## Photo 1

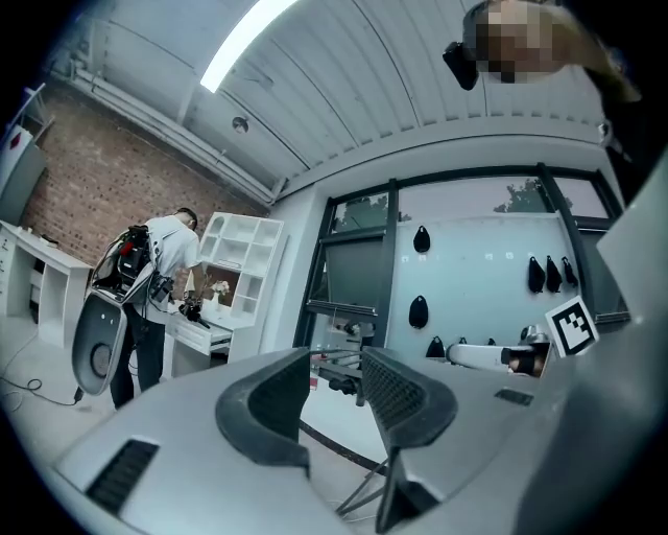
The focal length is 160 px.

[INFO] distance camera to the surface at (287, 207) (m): 2.24
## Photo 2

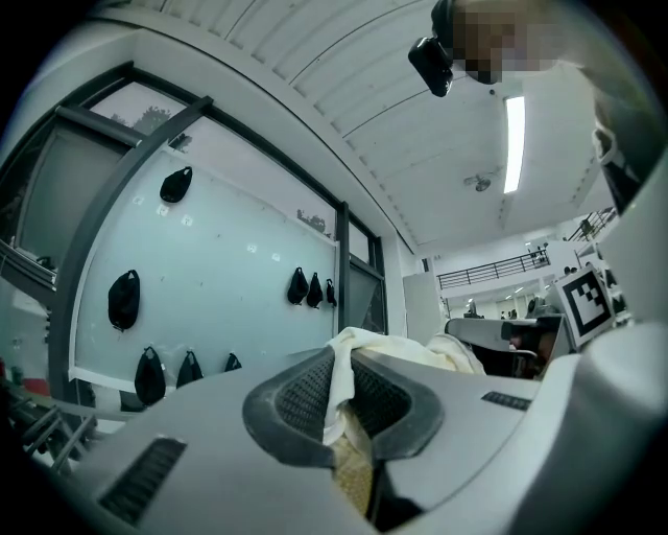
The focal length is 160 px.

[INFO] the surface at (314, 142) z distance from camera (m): 1.13
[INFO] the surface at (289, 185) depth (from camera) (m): 1.31
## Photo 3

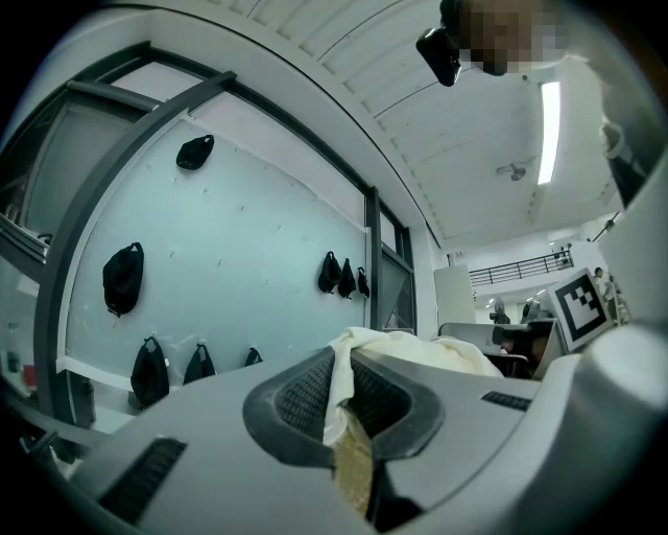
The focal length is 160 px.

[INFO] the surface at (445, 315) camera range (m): 1.56
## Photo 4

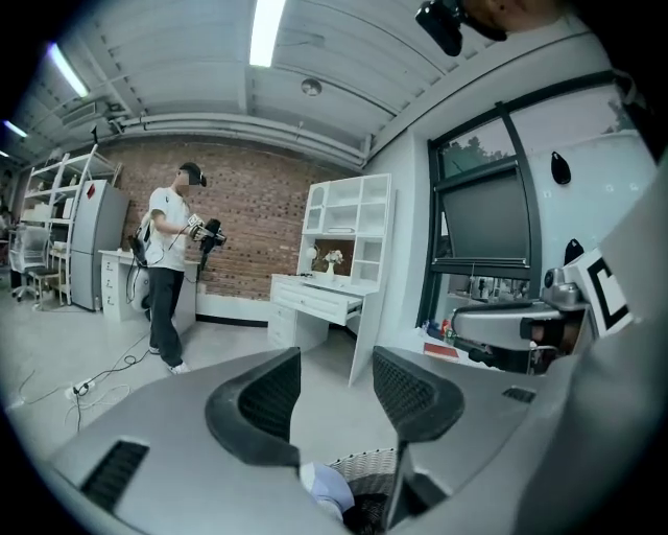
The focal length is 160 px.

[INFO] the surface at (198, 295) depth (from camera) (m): 1.57
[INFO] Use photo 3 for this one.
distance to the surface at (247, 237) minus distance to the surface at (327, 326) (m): -0.25
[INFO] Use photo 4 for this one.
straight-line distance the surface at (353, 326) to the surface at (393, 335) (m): 0.74
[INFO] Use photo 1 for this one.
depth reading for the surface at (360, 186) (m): 1.84
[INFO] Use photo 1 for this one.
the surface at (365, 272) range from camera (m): 1.58
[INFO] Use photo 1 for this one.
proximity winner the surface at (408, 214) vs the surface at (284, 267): surface at (408, 214)
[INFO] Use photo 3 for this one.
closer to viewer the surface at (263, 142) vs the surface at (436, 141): surface at (263, 142)
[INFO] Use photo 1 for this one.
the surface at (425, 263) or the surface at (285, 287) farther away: surface at (285, 287)
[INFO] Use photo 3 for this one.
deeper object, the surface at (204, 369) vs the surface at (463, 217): surface at (463, 217)
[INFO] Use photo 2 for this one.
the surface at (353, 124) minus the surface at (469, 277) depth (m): -4.44
